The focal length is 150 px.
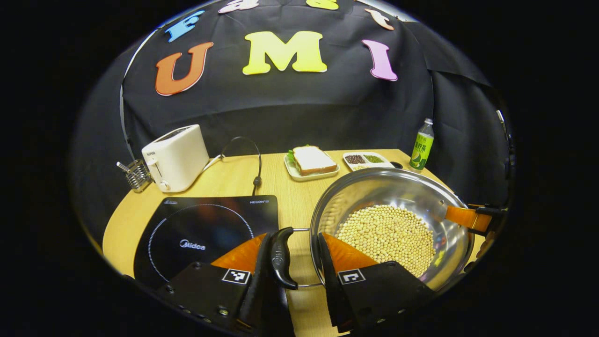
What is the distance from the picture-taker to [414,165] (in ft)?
1.20

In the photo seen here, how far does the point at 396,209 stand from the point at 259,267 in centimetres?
24.3

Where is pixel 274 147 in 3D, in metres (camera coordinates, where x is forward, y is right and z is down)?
(0.605, -0.097, -0.110)

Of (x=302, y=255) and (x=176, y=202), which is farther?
(x=176, y=202)

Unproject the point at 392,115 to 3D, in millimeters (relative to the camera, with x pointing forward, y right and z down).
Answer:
(561, 448, -300)

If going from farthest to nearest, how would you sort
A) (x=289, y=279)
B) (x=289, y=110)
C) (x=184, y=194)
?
(x=289, y=110) → (x=184, y=194) → (x=289, y=279)

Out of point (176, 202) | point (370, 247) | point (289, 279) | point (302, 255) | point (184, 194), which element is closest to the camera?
point (289, 279)

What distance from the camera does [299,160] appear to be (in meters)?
0.39

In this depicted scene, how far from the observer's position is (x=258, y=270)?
0.251 ft

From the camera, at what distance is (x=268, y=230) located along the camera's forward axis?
19.1 cm

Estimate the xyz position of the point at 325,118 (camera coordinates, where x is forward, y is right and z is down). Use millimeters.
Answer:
(576, 114, -246)

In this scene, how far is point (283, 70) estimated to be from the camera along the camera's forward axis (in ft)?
1.51

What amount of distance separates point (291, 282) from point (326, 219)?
108 mm

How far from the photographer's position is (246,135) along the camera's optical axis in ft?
1.83

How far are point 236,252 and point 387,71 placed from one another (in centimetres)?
84.7

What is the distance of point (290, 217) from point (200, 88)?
625 mm

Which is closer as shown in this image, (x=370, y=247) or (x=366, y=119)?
(x=370, y=247)

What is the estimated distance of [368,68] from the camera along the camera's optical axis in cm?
45.7

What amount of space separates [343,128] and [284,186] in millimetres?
422

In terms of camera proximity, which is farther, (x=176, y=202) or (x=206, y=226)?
(x=176, y=202)

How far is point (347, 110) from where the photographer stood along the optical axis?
1.849 ft

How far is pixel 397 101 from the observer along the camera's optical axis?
524 millimetres

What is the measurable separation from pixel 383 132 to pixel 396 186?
0.51 metres
